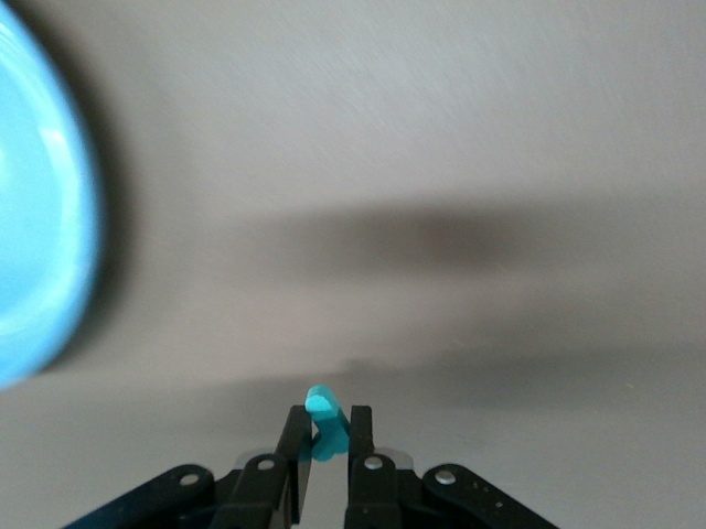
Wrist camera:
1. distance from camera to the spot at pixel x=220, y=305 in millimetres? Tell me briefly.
Its depth is about 195 mm.
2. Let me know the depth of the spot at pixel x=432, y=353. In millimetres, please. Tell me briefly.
Depth: 189 mm.
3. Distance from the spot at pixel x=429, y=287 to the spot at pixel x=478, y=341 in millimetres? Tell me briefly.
Estimated: 32 mm.
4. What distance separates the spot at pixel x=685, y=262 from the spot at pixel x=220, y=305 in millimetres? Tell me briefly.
About 194 mm, straight-line.
